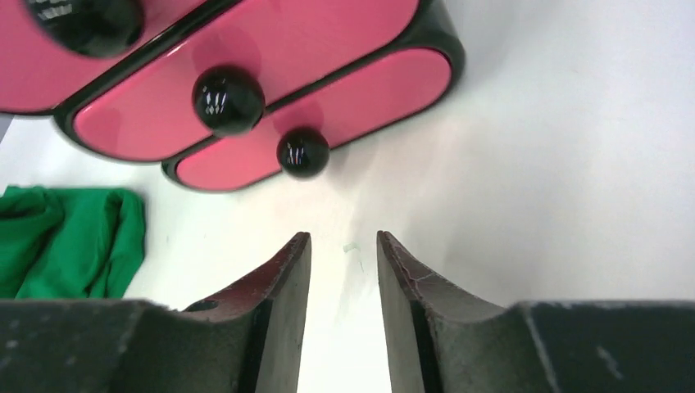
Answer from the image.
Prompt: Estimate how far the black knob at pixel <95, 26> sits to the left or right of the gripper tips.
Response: left 7.0 centimeters

